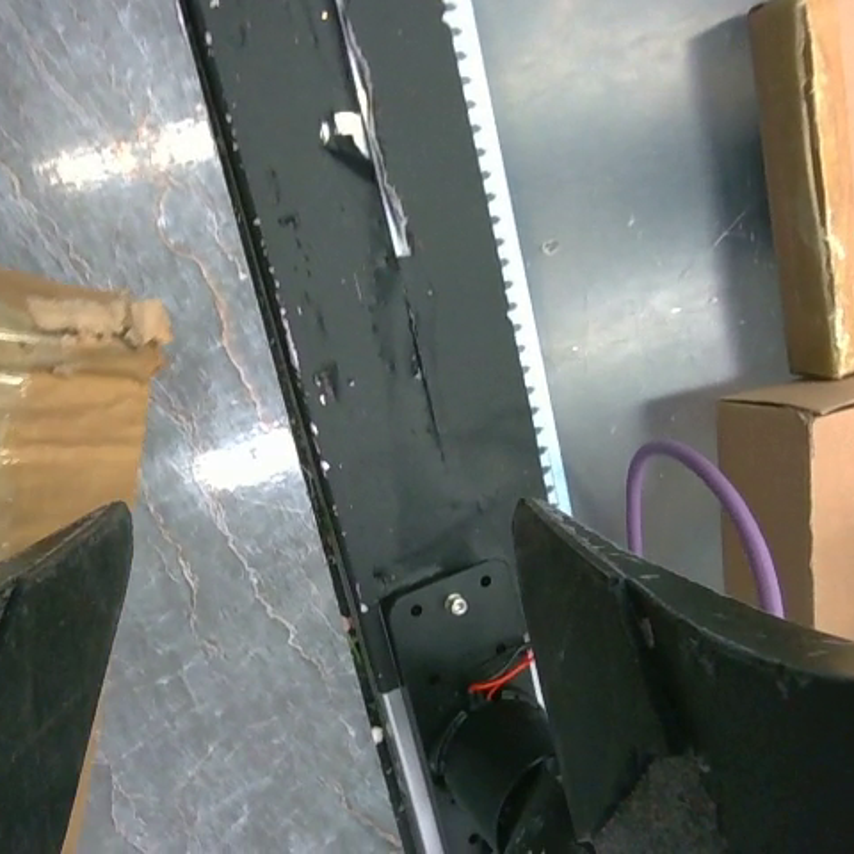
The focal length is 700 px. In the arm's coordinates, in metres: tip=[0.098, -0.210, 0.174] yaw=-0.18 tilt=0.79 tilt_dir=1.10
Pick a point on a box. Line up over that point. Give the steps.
Box: pixel (819, 48)
Where the gripper would land: (217, 424)
Error right in the image: about 0.302 m
Error up in the image: about 0.182 m
Image right, in the arm's axes = (cos(yaw), sin(yaw)) = (cos(-0.18), sin(-0.18)) = (0.984, -0.179)
Image up, in the arm's axes = (-sin(yaw), cos(yaw)) = (0.179, 0.984)
Move = error right * image right + error up * image up = 0.302 * (0.984, -0.179) + 0.182 * (0.179, 0.984) = (0.330, 0.125) m
New position = tip + move = (0.098, -0.210) + (0.330, 0.125) = (0.428, -0.085) m
Distance to move = sqrt(0.330^2 + 0.125^2) = 0.353 m
Lined up before moving (within 0.02 m)? 0.353 >= 0.02, so no
